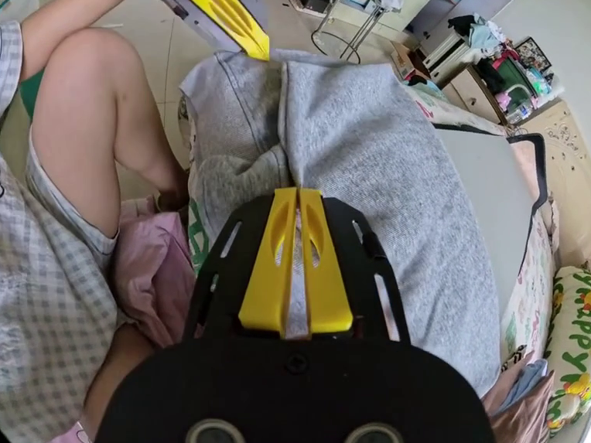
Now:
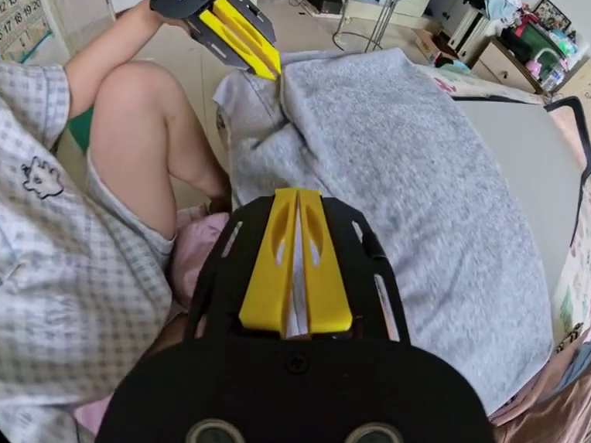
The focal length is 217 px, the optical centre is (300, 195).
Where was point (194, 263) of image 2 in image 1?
[141, 268]
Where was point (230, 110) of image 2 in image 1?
[198, 104]
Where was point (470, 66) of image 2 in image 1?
[441, 88]
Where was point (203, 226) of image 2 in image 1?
[150, 225]
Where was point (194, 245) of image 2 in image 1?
[140, 247]
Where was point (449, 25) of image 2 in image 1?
[427, 45]
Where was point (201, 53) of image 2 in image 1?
[174, 26]
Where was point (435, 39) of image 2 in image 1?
[411, 55]
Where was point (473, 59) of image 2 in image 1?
[444, 82]
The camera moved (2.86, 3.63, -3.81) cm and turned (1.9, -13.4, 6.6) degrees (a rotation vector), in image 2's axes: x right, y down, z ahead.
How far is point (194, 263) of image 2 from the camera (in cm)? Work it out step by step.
In image 1: (141, 268)
Lens distortion: too large to triangulate
Estimated depth ≈ 40.2 cm
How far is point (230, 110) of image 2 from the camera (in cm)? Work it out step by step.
In image 1: (198, 104)
Lens distortion: too large to triangulate
Estimated depth ≈ 26.4 cm
